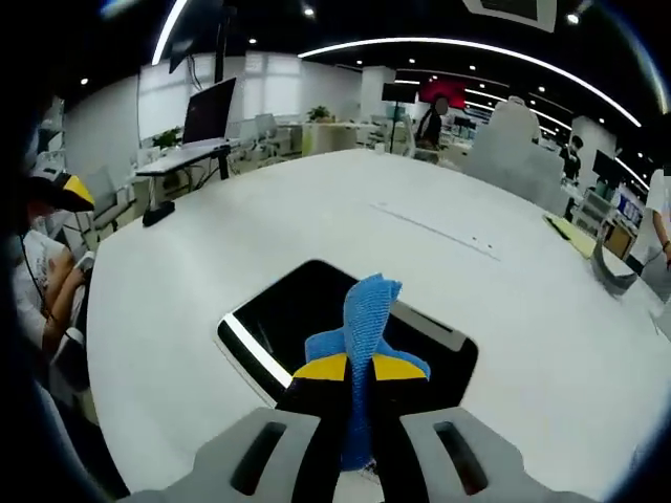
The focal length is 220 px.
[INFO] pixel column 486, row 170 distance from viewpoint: 76.9 cm.
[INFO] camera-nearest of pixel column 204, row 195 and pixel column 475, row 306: Pixel column 475, row 306.
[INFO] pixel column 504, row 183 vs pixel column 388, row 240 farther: Pixel column 504, row 183.
